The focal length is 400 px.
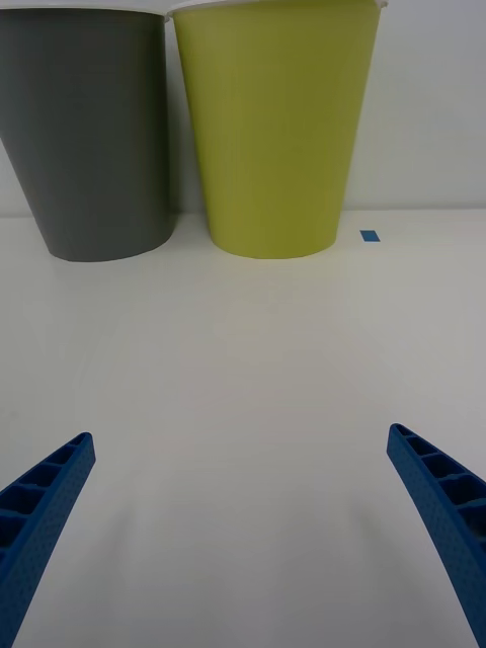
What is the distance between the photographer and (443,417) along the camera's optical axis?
9.58 inches

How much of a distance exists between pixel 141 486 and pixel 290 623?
0.096 metres

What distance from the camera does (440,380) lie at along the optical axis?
271 millimetres

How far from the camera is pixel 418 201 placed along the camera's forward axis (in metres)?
0.577

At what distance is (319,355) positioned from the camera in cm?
29.8

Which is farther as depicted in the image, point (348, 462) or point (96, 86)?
point (96, 86)

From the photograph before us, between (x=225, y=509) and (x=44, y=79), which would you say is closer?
(x=225, y=509)

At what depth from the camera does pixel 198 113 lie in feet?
1.272

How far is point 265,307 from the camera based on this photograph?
360mm

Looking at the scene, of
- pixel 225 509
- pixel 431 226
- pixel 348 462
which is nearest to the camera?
pixel 225 509

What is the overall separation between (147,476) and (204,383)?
79mm

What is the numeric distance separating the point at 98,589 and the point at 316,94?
38.7 centimetres

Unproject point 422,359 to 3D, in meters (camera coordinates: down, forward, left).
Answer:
(0.026, 0.290, -0.133)

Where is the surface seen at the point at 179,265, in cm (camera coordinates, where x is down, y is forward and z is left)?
(-6.5, 44.0, 6.8)

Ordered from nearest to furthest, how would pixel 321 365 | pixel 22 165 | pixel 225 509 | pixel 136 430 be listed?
pixel 225 509
pixel 136 430
pixel 321 365
pixel 22 165

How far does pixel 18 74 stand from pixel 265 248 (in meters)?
0.273

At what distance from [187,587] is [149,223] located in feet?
1.263

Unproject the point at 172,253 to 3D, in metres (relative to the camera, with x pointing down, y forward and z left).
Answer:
(-0.084, 0.468, 0.081)

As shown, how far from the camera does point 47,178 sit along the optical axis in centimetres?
39.7

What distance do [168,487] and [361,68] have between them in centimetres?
38.6

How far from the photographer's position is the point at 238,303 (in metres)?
0.367

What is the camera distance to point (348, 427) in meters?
0.239
